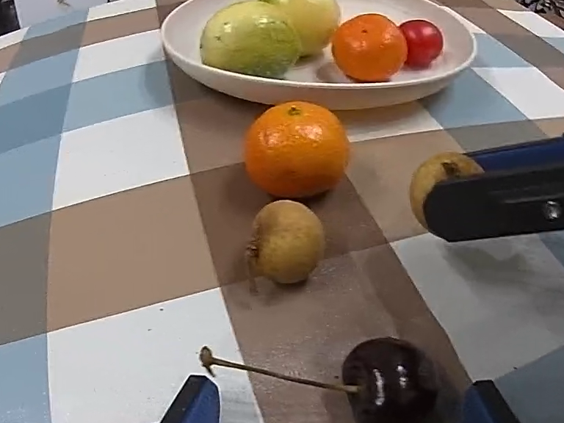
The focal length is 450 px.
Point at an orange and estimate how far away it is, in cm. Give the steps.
Pixel: (297, 145)
Opposite edges: (244, 149), (349, 149)
Size in the image = 349 - 244 = 105 px
Actual size ≈ 3.9 cm
Distance = focal length × actual size / size in the image = 450 × 3.9 / 105 = 16.7 cm
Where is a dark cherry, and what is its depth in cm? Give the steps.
Pixel: (395, 377)
Opposite edges: (349, 398), (435, 369)
Size in the image = √((435 - 349)² + (398 - 369)²) = 91 px
Actual size ≈ 2.4 cm
Distance = focal length × actual size / size in the image = 450 × 2.4 / 91 = 11.9 cm
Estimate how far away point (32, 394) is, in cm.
11.7
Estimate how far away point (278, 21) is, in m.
0.199
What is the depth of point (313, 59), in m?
0.256
